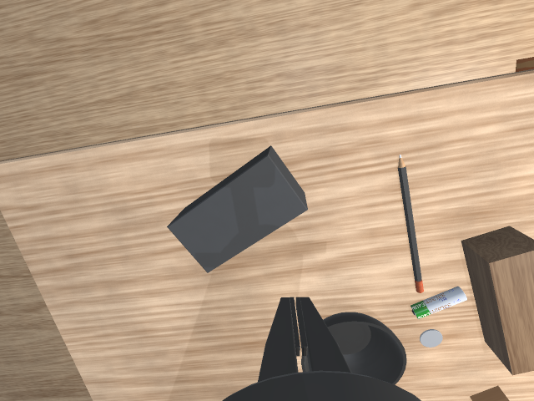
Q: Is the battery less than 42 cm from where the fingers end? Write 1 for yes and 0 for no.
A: 1
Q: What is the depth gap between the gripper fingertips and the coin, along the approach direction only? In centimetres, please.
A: 13.9
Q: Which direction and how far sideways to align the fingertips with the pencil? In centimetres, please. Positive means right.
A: 12.1
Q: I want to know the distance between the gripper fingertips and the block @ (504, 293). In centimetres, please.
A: 23.3
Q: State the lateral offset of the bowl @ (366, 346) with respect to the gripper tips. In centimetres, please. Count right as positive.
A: 9.9
